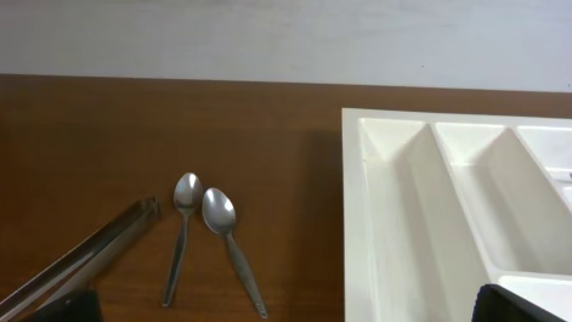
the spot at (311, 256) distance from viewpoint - 0.325 meters
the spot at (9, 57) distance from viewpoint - 0.659 meters
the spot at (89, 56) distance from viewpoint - 0.642 meters
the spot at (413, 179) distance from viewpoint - 0.415 meters
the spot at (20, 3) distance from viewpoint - 0.611 meters
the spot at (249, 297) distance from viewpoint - 0.292 meters
